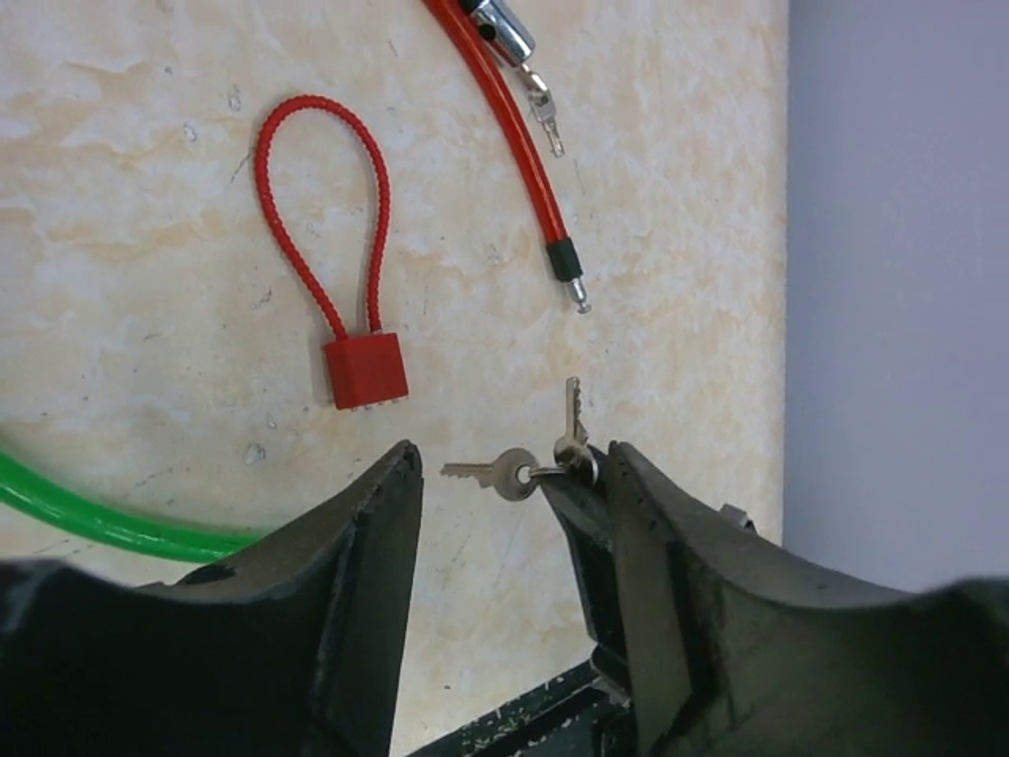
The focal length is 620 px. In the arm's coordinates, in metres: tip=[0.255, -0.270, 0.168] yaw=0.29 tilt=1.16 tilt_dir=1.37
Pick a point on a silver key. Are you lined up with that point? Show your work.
Silver key: at (510, 473)
Going straight down, the gripper lands at: (251, 443)
Offset right in the image ≈ 0.013 m
Offset up in the image ≈ -0.005 m
Image right, in the arm's axes = (cos(yaw), sin(yaw)) = (cos(0.29), sin(0.29)) = (0.958, 0.286)
Image up, in the arm's axes = (-sin(yaw), cos(yaw)) = (-0.286, 0.958)
Move = offset right × image right + offset up × image up = 0.013 × (0.958, 0.286) + (-0.005) × (-0.286, 0.958) = (0.014, -0.001) m
New position = tip + move = (0.255, -0.270) + (0.014, -0.001) = (0.269, -0.271) m
Distance to move = √(0.014² + (-0.001)²) = 0.014 m
Lined up (within 0.02 m)? 0.014 < 0.02, so yes
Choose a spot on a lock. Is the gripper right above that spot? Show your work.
Lock: at (513, 30)
Going straight down, the gripper lands at: (251, 443)
Offset right in the image ≈ 0.122 m
Offset up in the image ≈ 0.221 m
Image right, in the arm's axes = (cos(yaw), sin(yaw)) = (cos(0.29), sin(0.29)) = (0.958, 0.286)
Image up, in the arm's axes = (-sin(yaw), cos(yaw)) = (-0.286, 0.958)
Move = offset right × image right + offset up × image up = 0.122 × (0.958, 0.286) + 0.221 × (-0.286, 0.958) = (0.054, 0.247) m
New position = tip + move = (0.255, -0.270) + (0.054, 0.247) = (0.309, -0.023) m
Distance to move = √(0.054² + 0.247²) = 0.253 m
Lined up (within 0.02 m)? 0.253 ≥ 0.02, so no
